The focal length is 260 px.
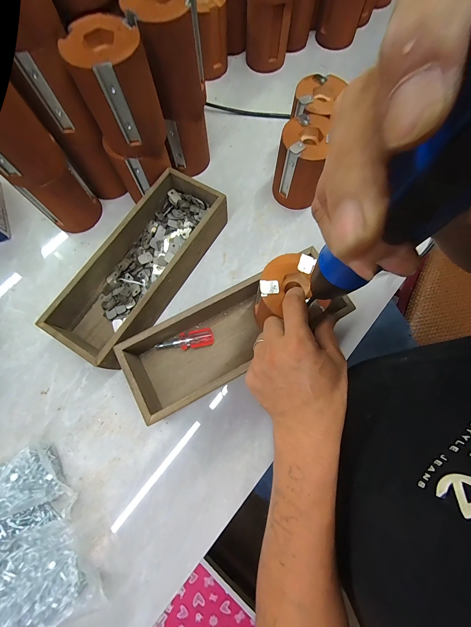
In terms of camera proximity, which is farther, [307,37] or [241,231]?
[307,37]

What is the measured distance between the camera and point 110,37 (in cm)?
25.7

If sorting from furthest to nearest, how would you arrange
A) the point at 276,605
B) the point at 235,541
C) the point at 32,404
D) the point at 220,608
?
the point at 235,541, the point at 220,608, the point at 32,404, the point at 276,605

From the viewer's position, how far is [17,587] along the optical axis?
0.900ft

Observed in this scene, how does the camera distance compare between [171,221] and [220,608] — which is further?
[220,608]

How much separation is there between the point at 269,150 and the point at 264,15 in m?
0.238

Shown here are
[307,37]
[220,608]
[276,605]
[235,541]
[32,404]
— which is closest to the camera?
[276,605]

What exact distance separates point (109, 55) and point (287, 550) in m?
0.473

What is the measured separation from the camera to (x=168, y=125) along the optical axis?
0.370 metres

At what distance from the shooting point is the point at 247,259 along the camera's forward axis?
0.405 meters

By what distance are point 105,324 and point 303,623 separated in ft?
1.235

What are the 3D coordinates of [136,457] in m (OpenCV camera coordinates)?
(-0.127, 0.184, 0.329)

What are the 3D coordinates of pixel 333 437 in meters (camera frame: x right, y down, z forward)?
(0.079, 0.101, 0.208)

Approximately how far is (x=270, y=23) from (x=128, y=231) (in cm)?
47.0

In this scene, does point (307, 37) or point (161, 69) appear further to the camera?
point (307, 37)

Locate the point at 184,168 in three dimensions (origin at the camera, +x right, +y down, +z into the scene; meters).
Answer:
(-0.086, -0.247, 0.435)

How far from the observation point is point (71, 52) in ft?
0.802

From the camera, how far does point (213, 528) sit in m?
0.306

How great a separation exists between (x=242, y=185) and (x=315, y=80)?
173 mm

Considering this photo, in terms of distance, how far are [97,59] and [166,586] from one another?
56.0 centimetres

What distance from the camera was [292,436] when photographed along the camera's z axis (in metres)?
0.219

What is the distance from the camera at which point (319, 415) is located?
0.689 feet

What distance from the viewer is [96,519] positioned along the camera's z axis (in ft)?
1.027
